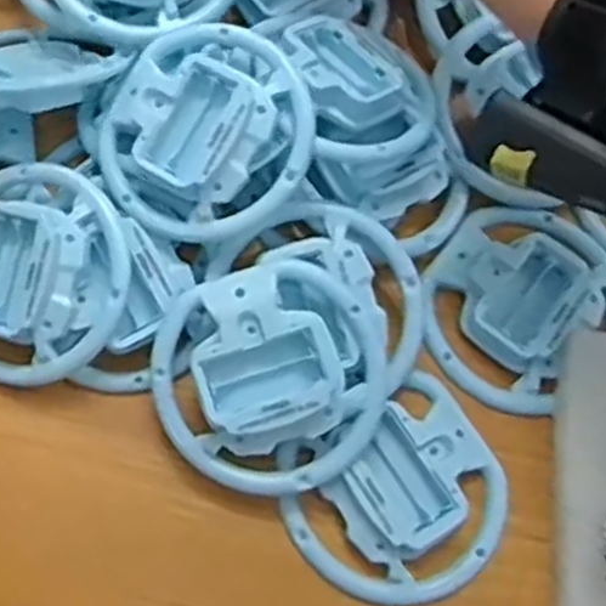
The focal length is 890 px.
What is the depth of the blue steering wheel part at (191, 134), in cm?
42.9
